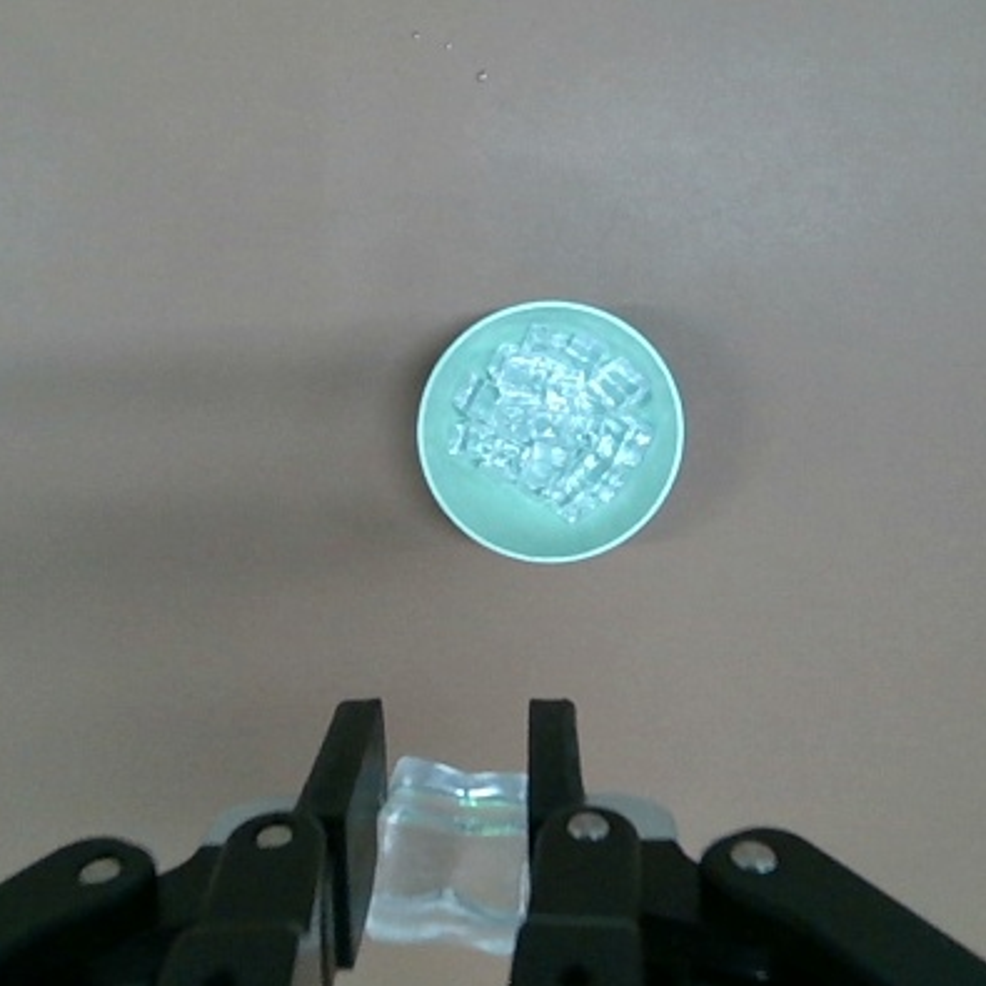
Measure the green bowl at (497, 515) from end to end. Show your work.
Actual size ≈ 13.5 cm
Edges: (457, 338), (642, 524)
Apparent size = √((642 - 457)² + (524 - 338)²) = 262 px
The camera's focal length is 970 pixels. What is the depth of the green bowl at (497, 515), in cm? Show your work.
Distance = focal length · actual size / apparent size = 970 · 13.5 / 262 = 50.0 cm
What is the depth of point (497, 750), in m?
0.573
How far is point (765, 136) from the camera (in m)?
0.516
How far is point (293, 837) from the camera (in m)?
0.115
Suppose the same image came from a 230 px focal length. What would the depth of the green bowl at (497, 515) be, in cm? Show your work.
Distance = focal length · actual size / apparent size = 230 · 13.5 / 262 = 11.9 cm
